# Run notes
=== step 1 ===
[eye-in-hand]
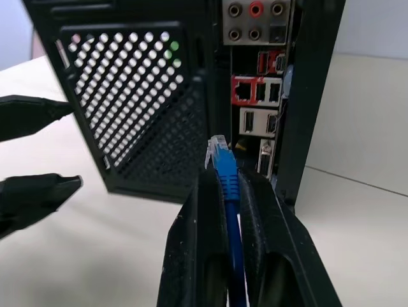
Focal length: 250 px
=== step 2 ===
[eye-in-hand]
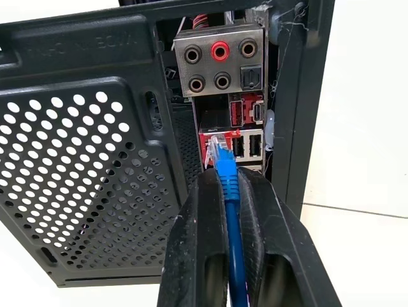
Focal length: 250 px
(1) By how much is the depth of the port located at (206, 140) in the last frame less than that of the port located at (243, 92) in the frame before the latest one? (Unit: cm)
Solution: 4 centimeters.
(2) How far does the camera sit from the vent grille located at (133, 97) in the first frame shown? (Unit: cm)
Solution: Around 19 centimeters.
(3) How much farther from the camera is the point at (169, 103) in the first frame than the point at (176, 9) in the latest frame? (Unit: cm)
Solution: 9 centimeters.
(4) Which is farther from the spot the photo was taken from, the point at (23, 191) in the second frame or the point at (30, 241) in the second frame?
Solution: The point at (30, 241) in the second frame.
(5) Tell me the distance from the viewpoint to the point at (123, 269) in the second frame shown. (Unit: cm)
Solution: Around 19 centimeters.
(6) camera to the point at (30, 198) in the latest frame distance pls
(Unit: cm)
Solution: Around 15 centimeters.
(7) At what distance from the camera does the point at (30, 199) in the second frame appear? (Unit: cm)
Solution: Around 15 centimeters.
